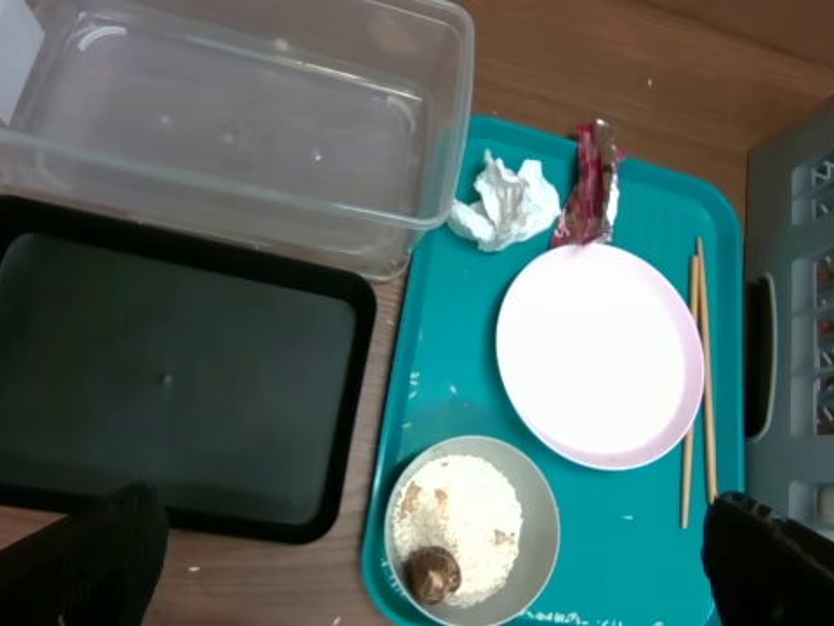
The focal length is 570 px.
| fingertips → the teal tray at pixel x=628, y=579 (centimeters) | 40.2 |
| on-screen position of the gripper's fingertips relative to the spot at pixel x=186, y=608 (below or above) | above |
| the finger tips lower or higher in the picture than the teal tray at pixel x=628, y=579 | higher |
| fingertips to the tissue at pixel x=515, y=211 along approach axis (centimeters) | 37.7 |
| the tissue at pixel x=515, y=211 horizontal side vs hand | right |
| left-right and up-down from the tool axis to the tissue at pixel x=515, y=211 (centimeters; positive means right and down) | 6.2, 5.4 |
